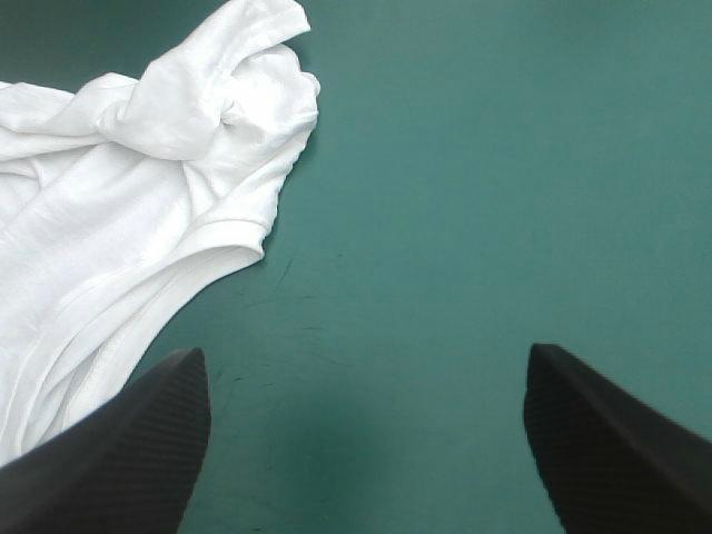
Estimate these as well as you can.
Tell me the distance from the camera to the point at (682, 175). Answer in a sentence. It's about 43.0 cm away.
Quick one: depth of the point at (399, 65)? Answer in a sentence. I'd estimate 44.3 cm.
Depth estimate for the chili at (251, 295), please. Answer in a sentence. I don't see the chili anywhere in the frame.
